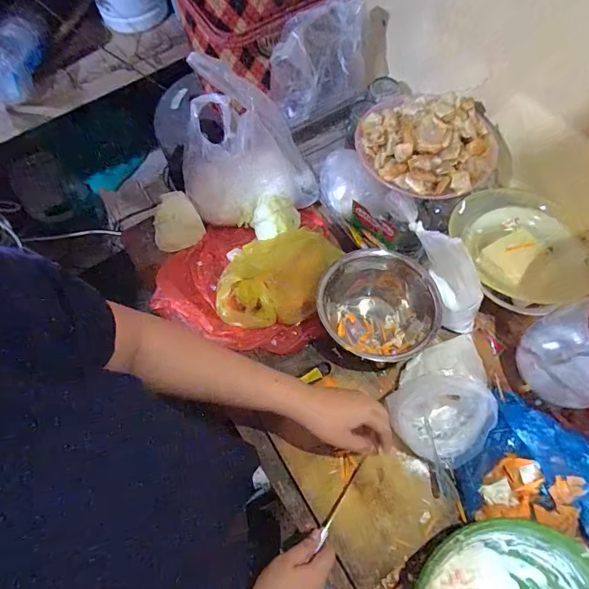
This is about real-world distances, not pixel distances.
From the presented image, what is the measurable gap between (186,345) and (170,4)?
36.43 inches

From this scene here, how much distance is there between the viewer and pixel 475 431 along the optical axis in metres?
0.518

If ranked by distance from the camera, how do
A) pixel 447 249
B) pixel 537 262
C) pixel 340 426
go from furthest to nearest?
1. pixel 537 262
2. pixel 447 249
3. pixel 340 426

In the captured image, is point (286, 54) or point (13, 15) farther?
point (13, 15)

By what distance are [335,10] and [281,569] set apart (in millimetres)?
864

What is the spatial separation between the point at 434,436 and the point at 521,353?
18.8 cm

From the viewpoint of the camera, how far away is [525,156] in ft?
2.153

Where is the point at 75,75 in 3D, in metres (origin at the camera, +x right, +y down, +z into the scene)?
(-0.562, -0.563, 1.023)

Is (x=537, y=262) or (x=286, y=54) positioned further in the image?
(x=286, y=54)

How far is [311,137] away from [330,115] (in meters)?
0.064

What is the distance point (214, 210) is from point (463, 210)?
414 millimetres

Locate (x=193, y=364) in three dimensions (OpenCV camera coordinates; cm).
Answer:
(-10.4, 7.2, 40.6)

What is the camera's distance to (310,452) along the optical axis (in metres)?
0.557

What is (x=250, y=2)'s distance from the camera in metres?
0.687

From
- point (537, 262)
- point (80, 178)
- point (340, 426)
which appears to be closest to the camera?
point (340, 426)

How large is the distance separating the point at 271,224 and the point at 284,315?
0.154 m

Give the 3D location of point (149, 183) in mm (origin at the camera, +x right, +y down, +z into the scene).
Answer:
(-516, -393, 1407)

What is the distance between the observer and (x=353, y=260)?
594 millimetres

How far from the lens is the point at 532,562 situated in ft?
1.633

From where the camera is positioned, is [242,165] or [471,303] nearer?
[471,303]

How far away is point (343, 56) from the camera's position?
2.447 feet

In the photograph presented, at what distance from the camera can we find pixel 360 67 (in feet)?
2.491

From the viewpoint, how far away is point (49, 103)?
1.048 metres
